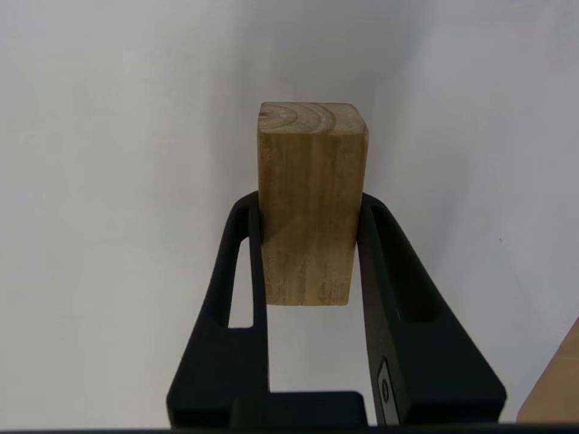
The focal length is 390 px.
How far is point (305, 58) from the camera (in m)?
0.14
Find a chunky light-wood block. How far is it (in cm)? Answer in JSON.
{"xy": [313, 133], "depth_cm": 10.0}
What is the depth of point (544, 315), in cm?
21.0
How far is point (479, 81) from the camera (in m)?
0.15
